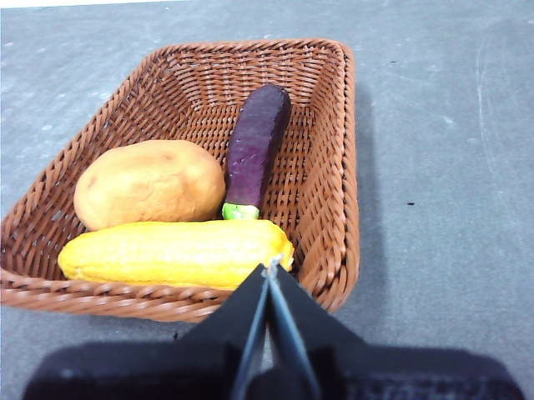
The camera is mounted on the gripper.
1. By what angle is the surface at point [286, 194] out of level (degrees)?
0
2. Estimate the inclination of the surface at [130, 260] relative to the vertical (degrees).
65
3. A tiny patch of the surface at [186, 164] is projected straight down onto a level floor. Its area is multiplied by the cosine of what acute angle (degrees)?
32
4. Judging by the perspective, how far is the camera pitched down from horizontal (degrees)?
44
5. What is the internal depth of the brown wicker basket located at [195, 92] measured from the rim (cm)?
6.1
